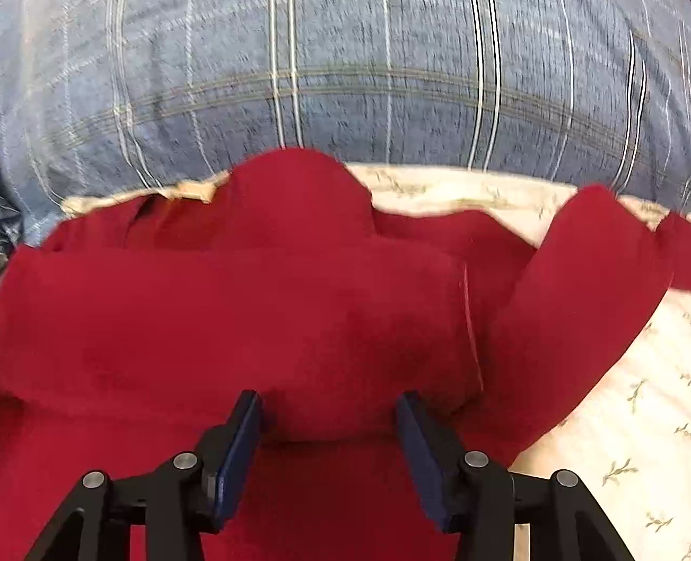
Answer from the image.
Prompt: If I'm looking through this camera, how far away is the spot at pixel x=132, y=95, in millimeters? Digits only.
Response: 208

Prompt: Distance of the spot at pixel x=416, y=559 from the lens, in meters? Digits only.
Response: 0.081

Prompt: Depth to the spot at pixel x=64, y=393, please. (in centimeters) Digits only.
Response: 11.1

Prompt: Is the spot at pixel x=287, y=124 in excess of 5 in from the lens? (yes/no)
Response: Yes.

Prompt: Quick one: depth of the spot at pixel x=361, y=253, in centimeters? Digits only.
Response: 13.9

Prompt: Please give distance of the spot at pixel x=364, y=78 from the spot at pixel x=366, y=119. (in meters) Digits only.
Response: 0.034

